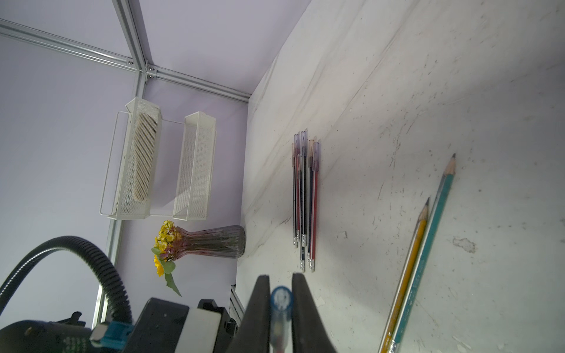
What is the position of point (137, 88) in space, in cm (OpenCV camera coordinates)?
(-49.5, -27.3, 69.2)

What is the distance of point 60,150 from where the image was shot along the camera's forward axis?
0.596 meters

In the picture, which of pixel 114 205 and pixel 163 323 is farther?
pixel 114 205

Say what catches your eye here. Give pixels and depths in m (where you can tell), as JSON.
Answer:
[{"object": "green pencil", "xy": [428, 244], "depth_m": 0.174}, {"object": "clear bluish protective cover", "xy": [281, 301]}]

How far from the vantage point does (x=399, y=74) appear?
21.9 cm

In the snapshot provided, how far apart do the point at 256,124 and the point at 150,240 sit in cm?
51.2

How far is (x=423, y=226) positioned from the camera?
17.9 centimetres

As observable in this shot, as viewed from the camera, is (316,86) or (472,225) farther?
(316,86)

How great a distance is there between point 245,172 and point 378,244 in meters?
0.597

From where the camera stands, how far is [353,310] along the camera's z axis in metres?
0.241

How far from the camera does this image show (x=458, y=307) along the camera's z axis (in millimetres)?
153

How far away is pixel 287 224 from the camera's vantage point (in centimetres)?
41.6

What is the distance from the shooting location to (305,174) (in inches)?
14.39

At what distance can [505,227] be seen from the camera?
13.5cm

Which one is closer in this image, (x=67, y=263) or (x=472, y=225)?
(x=472, y=225)

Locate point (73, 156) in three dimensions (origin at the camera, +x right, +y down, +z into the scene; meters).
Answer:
(-0.630, -0.045, 0.605)

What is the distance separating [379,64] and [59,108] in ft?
2.878

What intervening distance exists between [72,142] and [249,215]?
1.914 feet
